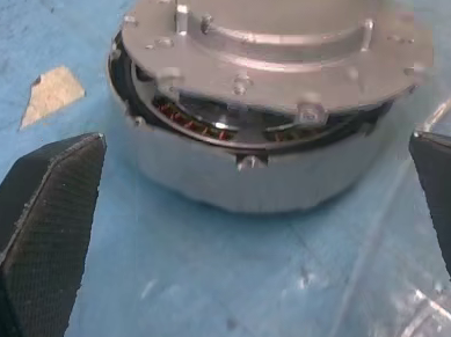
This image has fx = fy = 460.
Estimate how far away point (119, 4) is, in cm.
23.3
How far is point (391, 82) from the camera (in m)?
0.120
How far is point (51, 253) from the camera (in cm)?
7.3
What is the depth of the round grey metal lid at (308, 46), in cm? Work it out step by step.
Real span ~ 8.6 cm
Edges: (131, 10), (423, 70)
Span in the image = sqrt((423 - 131)**2 + (70 - 10)**2) = 298 px
Distance from the camera = focal length * real span / span in the image = 460 * 8.6 / 298 = 13.3 cm
